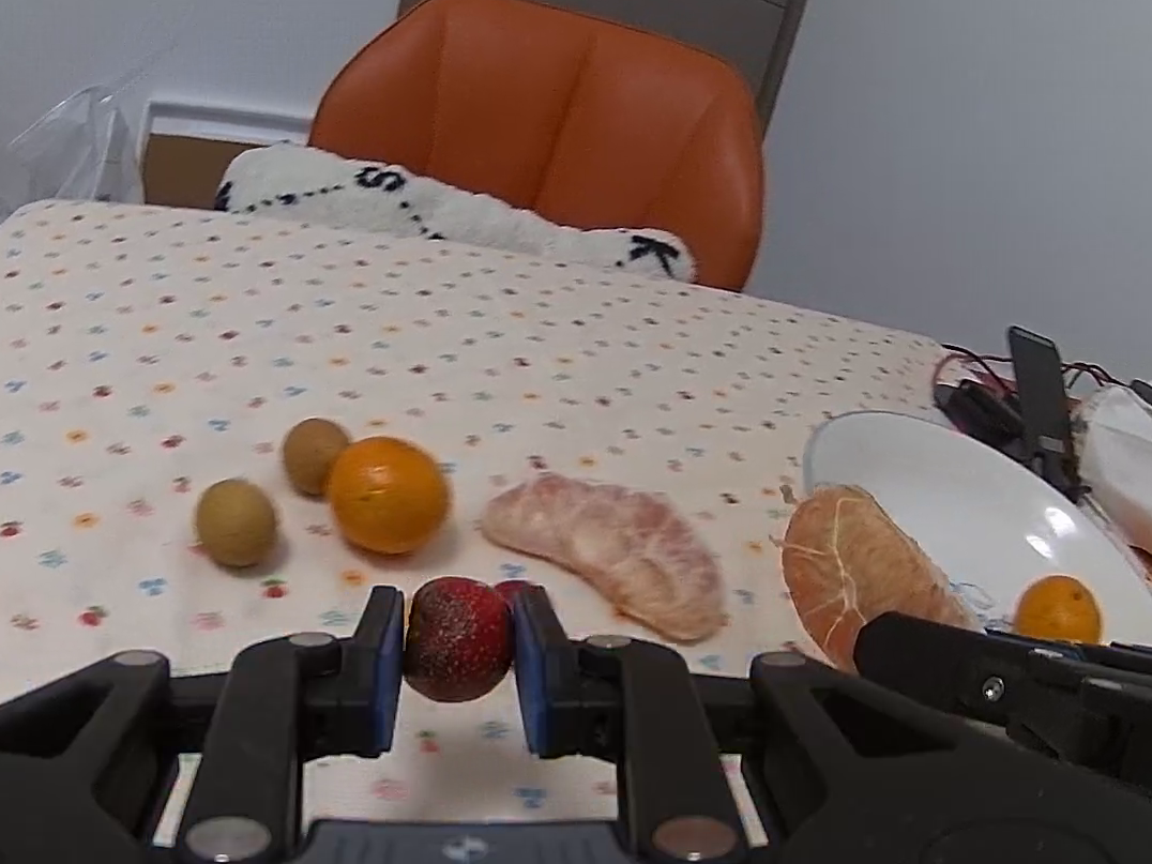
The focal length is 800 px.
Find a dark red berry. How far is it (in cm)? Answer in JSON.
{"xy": [458, 641], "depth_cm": 14.2}
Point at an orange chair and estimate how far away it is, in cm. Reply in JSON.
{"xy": [547, 131], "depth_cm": 82.6}
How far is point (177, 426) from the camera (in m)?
0.291
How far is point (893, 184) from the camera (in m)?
1.285
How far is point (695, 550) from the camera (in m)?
0.265
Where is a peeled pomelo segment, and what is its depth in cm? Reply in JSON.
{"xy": [606, 559], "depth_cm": 26.4}
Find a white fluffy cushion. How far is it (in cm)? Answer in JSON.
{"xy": [451, 206], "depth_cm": 75.4}
